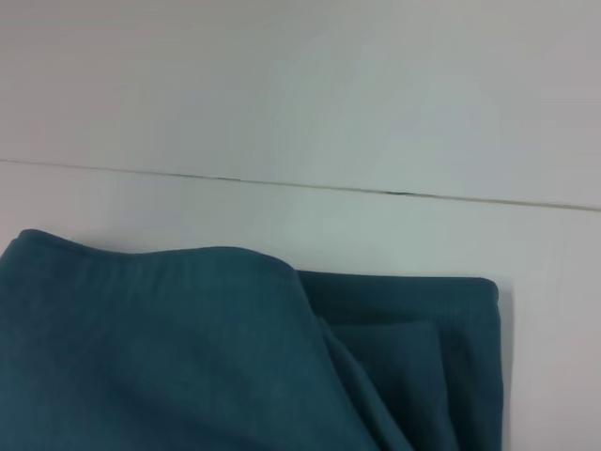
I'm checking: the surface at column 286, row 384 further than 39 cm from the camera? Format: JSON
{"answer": false}

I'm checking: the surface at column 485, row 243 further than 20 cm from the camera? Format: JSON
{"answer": true}

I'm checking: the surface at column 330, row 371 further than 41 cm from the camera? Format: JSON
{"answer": false}

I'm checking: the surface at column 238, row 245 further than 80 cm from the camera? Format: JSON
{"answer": false}

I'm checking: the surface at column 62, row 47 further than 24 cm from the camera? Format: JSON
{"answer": true}

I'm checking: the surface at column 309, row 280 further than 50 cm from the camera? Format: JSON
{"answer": false}

